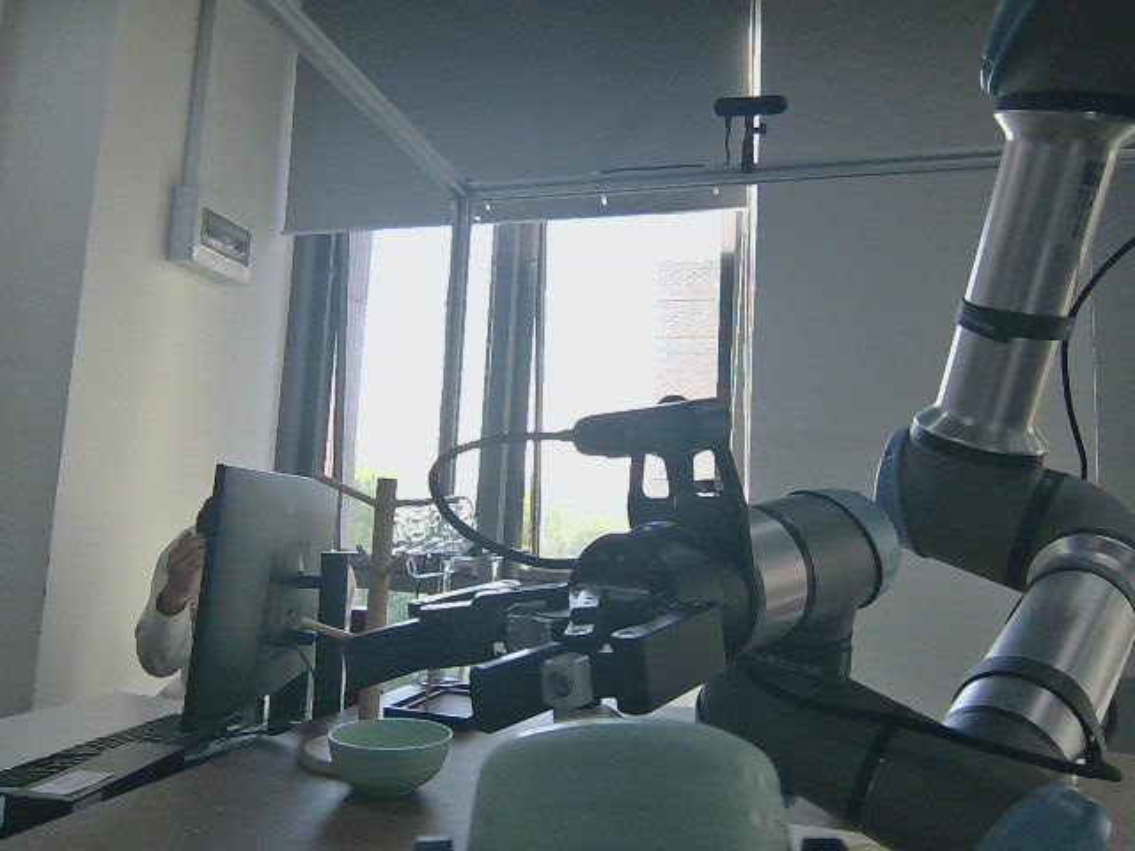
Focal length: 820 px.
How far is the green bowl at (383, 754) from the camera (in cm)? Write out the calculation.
Real span ≈ 11.5 cm
Edges: (332, 757), (444, 757)
Apparent span = 444 - 332 = 112 px
Depth = focal length * real span / apparent span = 820 * 11.5 / 112 = 84.2 cm
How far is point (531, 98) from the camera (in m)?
2.958
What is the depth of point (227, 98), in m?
2.901
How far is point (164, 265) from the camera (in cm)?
264.9
